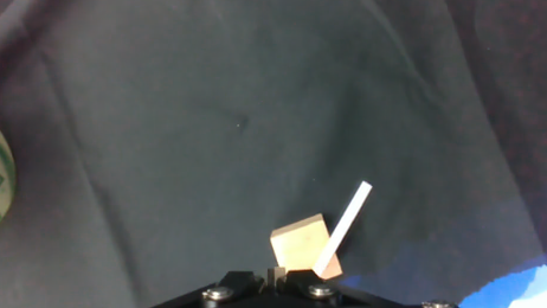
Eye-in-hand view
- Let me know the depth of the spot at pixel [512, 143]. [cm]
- Around 29.9 centimeters.
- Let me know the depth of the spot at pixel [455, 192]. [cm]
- Around 30.1 centimeters.
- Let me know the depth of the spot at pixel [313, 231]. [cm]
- Around 28.1 centimeters.
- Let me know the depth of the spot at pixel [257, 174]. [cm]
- Around 31.0 centimeters.
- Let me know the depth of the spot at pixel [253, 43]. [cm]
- Around 31.1 centimeters.
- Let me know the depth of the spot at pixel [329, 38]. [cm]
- Around 30.8 centimeters.
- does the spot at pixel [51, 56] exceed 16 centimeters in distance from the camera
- Yes.
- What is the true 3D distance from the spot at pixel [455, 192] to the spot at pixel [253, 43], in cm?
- Around 14.3 centimeters.
